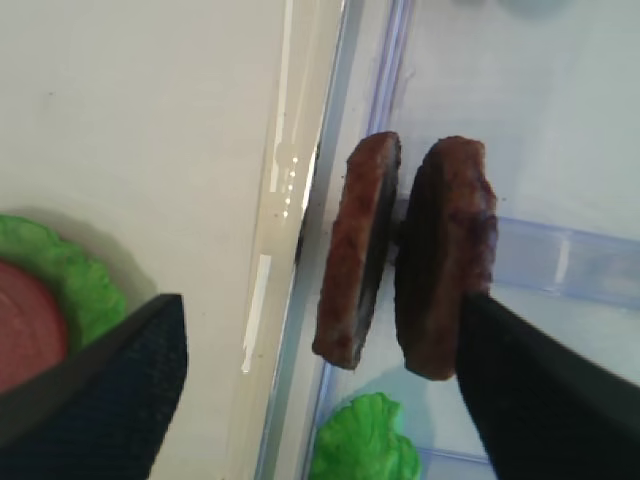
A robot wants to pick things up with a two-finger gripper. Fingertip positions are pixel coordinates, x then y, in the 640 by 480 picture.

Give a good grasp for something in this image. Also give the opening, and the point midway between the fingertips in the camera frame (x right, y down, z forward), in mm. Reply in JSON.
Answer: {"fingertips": [[296, 231], [390, 250]], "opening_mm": 35, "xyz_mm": [8, 6, 179]}

